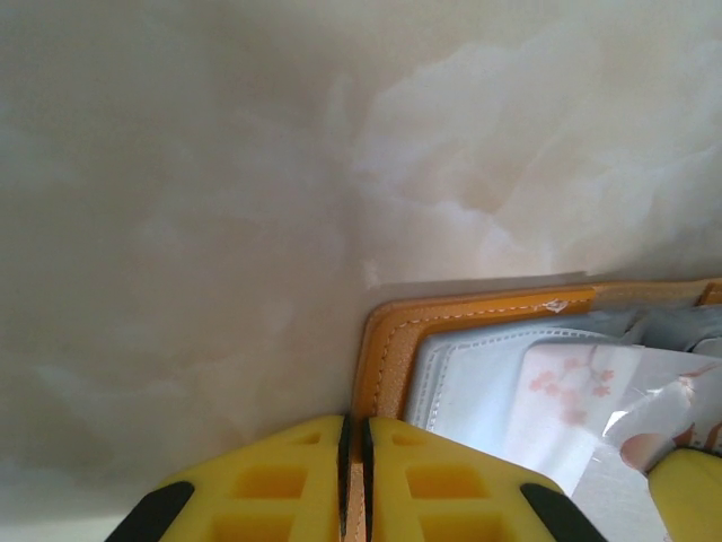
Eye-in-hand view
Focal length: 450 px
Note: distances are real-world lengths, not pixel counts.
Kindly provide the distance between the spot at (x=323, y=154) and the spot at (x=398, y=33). 2.0cm
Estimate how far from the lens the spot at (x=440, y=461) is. 7.1cm
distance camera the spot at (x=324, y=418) 8.7cm
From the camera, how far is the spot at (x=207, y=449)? 8.1cm
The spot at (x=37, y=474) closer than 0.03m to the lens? No
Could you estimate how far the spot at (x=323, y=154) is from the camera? 6.6cm
